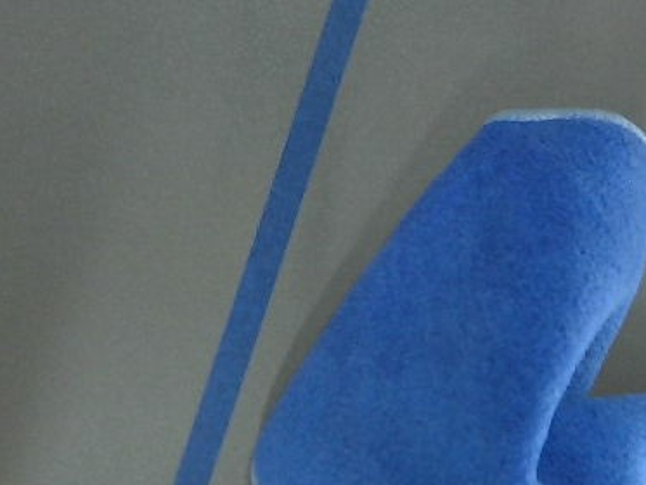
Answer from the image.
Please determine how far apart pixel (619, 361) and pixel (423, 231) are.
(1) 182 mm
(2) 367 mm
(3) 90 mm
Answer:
(3) 90 mm
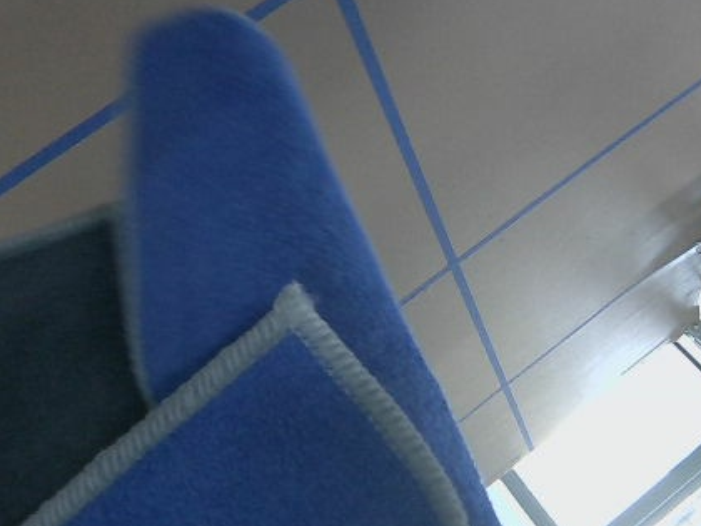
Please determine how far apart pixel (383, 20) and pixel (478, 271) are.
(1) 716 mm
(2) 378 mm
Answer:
(2) 378 mm
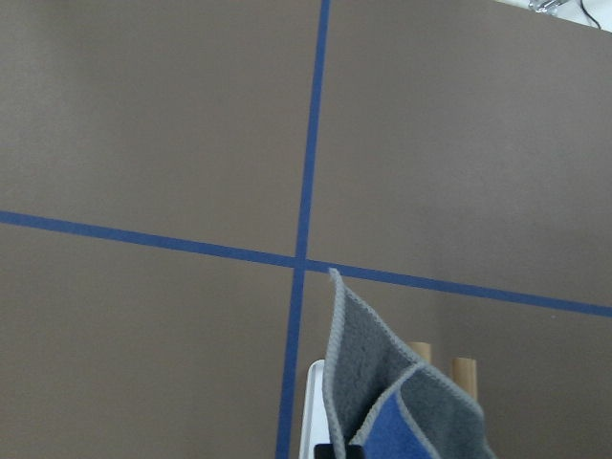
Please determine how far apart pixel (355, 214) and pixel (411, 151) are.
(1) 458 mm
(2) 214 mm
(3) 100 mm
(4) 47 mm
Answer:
(3) 100 mm
